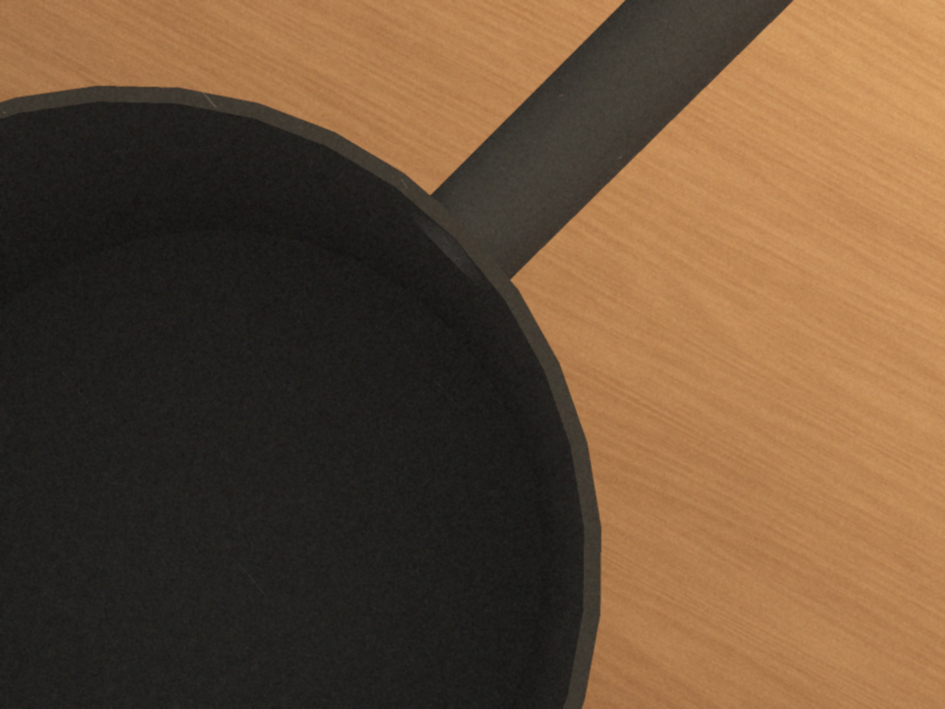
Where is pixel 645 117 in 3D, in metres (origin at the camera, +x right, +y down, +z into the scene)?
(0.031, -0.042, 0.247)

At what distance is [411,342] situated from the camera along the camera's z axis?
1.101ft

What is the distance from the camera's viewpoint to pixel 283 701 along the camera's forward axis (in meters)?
0.32

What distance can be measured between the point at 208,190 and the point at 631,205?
0.11m

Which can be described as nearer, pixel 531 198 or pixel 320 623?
pixel 531 198

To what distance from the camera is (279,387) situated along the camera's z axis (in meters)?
0.33

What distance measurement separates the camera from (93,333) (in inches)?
13.22

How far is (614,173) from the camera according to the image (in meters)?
0.25

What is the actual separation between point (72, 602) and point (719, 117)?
0.20 m

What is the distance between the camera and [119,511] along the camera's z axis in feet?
1.08

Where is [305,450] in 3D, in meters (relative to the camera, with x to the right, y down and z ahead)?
(-0.040, 0.023, 0.332)

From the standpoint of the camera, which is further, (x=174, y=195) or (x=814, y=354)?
(x=814, y=354)

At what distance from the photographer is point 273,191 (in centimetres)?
29.7

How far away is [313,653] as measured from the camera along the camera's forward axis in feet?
1.07

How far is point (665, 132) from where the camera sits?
1.140ft

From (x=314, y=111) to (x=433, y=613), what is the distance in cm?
12.8

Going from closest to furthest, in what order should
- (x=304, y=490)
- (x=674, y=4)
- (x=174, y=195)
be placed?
(x=674, y=4) → (x=174, y=195) → (x=304, y=490)

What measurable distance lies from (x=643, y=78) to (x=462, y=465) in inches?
4.74

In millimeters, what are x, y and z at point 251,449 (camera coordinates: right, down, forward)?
(-53, 23, 332)

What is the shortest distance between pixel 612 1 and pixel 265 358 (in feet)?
0.41

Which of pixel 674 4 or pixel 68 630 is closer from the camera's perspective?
pixel 674 4

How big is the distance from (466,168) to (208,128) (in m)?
0.05

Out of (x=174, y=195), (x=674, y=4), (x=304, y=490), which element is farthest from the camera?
(x=304, y=490)
